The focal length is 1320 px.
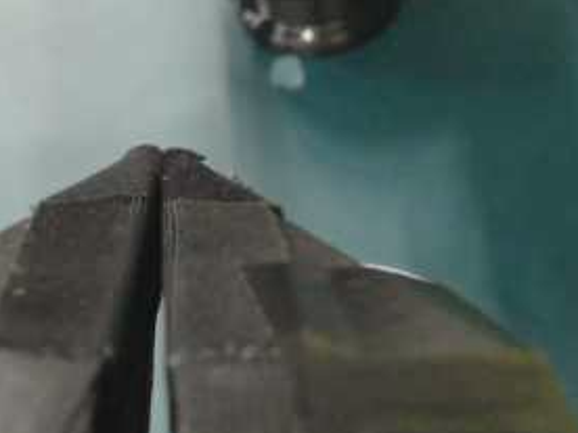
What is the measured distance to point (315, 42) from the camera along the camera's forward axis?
48.4cm

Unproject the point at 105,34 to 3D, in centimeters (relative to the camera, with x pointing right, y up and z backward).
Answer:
(-7.3, 7.3, -52.0)

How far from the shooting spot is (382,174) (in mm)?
455

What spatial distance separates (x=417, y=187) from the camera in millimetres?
449

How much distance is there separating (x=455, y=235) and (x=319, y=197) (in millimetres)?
49

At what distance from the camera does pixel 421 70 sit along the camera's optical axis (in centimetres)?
48.5

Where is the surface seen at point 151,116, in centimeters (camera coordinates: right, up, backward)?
(-5.1, 3.7, -48.7)

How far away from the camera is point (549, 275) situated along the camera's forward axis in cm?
42.0

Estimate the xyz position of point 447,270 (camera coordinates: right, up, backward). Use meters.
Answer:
(0.051, -0.017, -0.426)

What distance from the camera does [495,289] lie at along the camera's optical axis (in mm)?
419

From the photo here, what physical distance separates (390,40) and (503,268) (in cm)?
11.4

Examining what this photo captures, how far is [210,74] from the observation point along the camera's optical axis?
498mm

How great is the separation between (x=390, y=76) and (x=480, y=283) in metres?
0.10

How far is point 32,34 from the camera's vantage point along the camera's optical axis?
525mm

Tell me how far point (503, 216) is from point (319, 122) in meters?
0.08

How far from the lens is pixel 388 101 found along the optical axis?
0.48 m
